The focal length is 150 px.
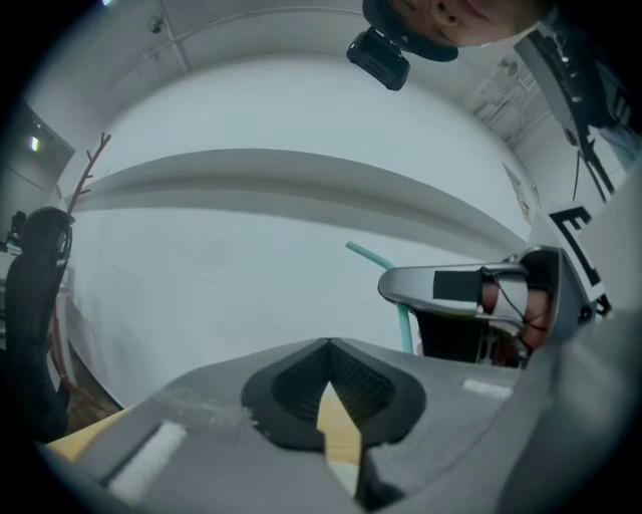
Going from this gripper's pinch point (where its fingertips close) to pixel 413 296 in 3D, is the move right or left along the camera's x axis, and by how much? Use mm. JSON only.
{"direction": "right", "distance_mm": 55}

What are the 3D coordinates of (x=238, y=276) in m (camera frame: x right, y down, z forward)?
(-0.279, 0.062, 0.462)

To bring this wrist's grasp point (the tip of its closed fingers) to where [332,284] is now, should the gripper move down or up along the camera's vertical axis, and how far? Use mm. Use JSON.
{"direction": "down", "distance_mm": 33}

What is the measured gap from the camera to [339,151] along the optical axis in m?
0.41

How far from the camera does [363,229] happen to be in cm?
53.3

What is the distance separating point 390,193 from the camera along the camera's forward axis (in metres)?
0.52

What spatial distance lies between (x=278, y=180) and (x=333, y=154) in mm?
243

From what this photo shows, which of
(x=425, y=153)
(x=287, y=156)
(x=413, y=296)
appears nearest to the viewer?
(x=413, y=296)

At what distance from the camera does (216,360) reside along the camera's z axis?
398 millimetres

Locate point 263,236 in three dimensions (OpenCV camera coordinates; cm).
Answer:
(-20.2, -7.4, 49.5)

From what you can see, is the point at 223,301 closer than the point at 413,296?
No

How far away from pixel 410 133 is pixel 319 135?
41.0 centimetres

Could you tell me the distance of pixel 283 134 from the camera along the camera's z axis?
406mm

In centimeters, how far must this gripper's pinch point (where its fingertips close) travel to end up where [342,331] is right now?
40.0

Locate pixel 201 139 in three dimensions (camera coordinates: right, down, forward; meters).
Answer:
(-0.451, -0.443, 0.384)

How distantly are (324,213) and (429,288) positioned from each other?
0.48 meters

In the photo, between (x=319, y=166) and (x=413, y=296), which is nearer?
(x=413, y=296)

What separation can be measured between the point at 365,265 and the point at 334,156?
1.195ft

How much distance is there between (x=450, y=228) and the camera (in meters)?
0.58

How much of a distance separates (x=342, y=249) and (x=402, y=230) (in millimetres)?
262

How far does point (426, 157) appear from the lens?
0.45 meters

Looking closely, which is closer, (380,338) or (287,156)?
(287,156)

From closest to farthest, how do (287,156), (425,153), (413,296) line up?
(413,296), (287,156), (425,153)

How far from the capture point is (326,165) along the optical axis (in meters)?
0.44

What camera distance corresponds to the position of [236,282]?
18.02 inches

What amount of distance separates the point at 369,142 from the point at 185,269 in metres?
0.80

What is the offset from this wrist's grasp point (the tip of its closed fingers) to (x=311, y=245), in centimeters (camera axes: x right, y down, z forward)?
(-4.5, -9.5, 39.4)
